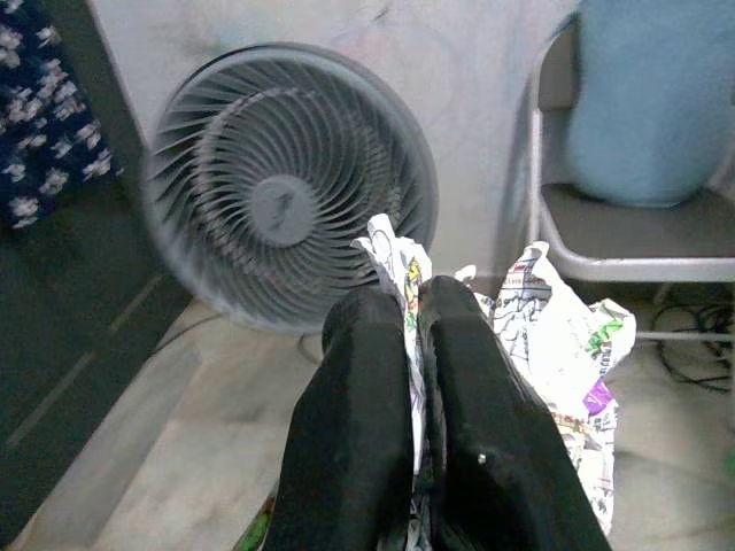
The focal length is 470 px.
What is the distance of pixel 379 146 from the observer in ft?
1.25

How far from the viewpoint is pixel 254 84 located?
37.1cm

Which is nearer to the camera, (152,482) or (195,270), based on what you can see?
(195,270)

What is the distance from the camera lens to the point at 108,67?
3.550ft

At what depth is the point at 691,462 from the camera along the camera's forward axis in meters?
0.85

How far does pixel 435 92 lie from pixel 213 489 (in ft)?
3.10

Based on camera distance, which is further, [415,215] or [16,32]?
[16,32]

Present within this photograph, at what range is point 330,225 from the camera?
0.40 m

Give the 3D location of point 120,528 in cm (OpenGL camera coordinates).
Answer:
(-46.3, -47.7, -86.0)

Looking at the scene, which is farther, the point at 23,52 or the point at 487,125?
the point at 487,125

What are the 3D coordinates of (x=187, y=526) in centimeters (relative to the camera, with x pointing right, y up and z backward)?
(-33.4, -46.9, -85.2)

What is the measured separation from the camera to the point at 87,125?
91.3cm

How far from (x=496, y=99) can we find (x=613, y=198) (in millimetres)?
326

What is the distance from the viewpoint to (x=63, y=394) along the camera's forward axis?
3.136ft

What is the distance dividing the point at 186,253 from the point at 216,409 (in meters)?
0.73

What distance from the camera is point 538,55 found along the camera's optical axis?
0.93 metres

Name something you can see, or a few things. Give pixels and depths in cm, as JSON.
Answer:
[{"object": "crumpled printed paper wrapper", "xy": [559, 340], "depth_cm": 10.0}]

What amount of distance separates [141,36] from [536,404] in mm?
1253
